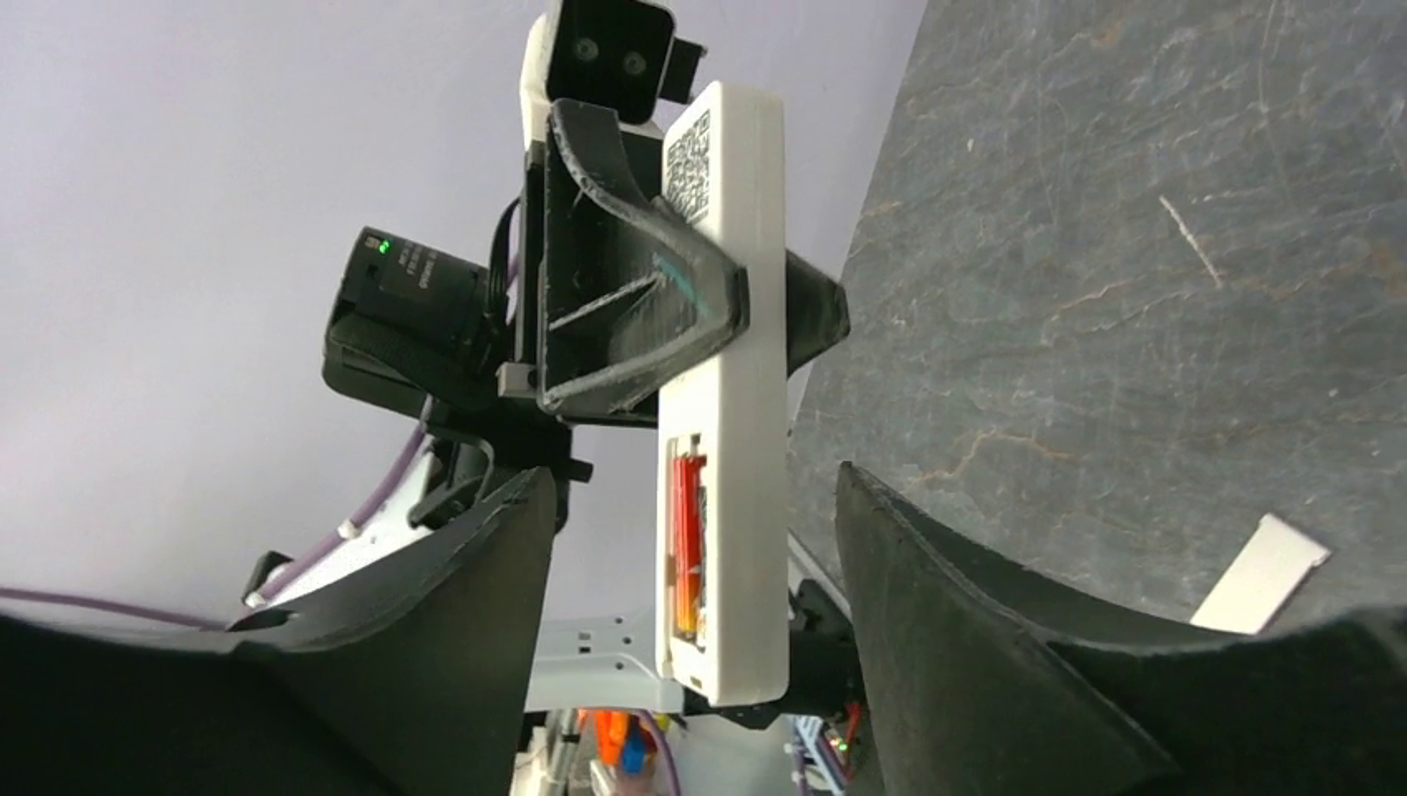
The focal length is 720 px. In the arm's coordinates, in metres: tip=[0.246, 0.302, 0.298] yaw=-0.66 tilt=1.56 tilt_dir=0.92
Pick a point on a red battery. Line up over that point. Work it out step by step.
Red battery: at (681, 519)
Going straight down, the gripper lands: right of the picture
Error right in the picture ≈ -0.028 m
Error up in the picture ≈ 0.007 m
Picture right, in the arm's axes = (cos(yaw), sin(yaw)) = (cos(-0.66), sin(-0.66)) = (0.790, -0.613)
Picture up, in the arm's axes = (-sin(yaw), cos(yaw)) = (0.613, 0.790)
Move = error right × picture right + error up × picture up = -0.028 × (0.790, -0.613) + 0.007 × (0.613, 0.790) = (-0.018, 0.023) m
Goal = tip + move = (0.246, 0.302) + (-0.018, 0.023) = (0.228, 0.325) m
Distance to move = √((-0.018)² + 0.023²) = 0.029 m
Lined up already (within 0.02 m)? 0.029 ≥ 0.02, so no
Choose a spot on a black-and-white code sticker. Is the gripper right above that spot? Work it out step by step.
Black-and-white code sticker: at (692, 163)
Going straight down, the gripper lands: right of the picture
Error right in the picture ≈ 0.020 m, after correcting for the viewing angle (in raw pixels, the point is left of the landing spot)
Error up in the picture ≈ 0.082 m
Picture right, in the arm's axes = (cos(yaw), sin(yaw)) = (cos(-0.66), sin(-0.66)) = (0.790, -0.613)
Picture up, in the arm's axes = (-sin(yaw), cos(yaw)) = (0.613, 0.790)
Move = error right × picture right + error up × picture up = 0.020 × (0.790, -0.613) + 0.082 × (0.613, 0.790) = (0.066, 0.053) m
Goal = tip + move = (0.246, 0.302) + (0.066, 0.053) = (0.312, 0.355) m
Distance to move = √(0.066² + 0.053²) = 0.085 m
Lined up (within 0.02 m)? 0.085 ≥ 0.02, so no
